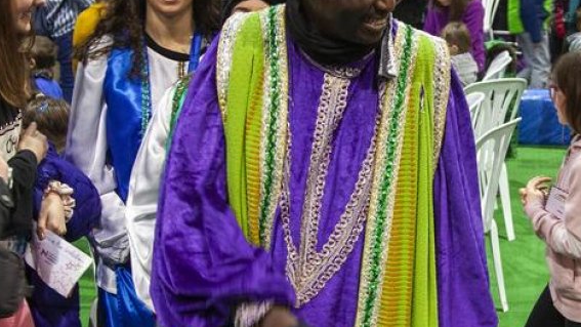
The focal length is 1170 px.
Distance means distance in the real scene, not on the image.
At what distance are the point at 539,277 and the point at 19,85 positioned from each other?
3.58m

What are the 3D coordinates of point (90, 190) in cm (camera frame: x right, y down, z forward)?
(-54, 7, 326)

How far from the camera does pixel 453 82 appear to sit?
2.47 metres

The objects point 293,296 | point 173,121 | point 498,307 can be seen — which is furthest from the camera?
point 498,307

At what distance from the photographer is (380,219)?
2.34 meters

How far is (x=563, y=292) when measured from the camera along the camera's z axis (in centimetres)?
369

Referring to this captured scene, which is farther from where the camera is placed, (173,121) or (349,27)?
(173,121)

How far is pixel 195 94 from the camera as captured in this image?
239 cm

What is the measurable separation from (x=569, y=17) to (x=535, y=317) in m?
7.88

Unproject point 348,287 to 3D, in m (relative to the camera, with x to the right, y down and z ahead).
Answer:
(0.12, 0.25, 2.35)

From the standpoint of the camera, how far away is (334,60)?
236 centimetres

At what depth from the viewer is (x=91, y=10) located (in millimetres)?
3893

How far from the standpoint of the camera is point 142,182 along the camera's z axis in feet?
9.16

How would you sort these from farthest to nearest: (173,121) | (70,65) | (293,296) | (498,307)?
(70,65) → (498,307) → (173,121) → (293,296)

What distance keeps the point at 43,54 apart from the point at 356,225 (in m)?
3.71

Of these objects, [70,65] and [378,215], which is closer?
[378,215]

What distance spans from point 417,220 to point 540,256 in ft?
13.2

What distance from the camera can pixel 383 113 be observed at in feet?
7.72

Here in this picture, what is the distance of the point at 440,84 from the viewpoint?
94.7 inches

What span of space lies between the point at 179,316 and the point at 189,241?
0.14m

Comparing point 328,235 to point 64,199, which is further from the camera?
point 64,199

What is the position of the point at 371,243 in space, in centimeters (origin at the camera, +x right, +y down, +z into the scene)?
(16, 16, 233)

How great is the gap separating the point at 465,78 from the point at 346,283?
4.71 meters
